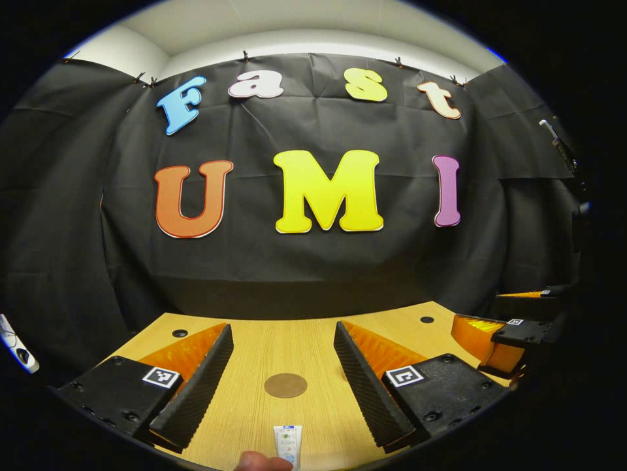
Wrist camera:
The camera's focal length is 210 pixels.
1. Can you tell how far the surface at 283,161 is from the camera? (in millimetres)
About 608 millimetres.
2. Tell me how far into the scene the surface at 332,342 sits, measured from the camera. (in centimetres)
That's 47.1 centimetres.
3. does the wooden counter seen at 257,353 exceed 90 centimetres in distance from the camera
No.
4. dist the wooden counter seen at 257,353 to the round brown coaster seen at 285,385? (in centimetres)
I'd say 13.4 centimetres.
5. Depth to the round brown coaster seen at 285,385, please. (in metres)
It's about 0.303 metres away.
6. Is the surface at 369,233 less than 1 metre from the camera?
Yes.
